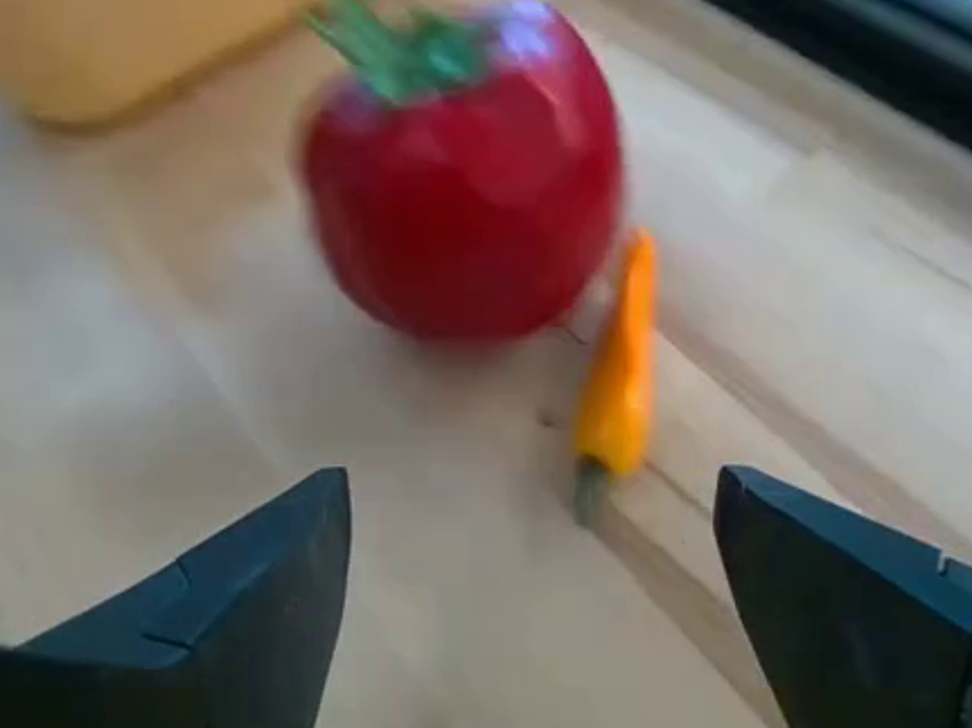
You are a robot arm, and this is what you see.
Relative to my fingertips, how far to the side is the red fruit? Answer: Approximately 0.014 m left.
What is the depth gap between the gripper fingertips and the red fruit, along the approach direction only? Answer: About 0.031 m along the axis.
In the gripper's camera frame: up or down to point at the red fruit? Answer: Looks like up.
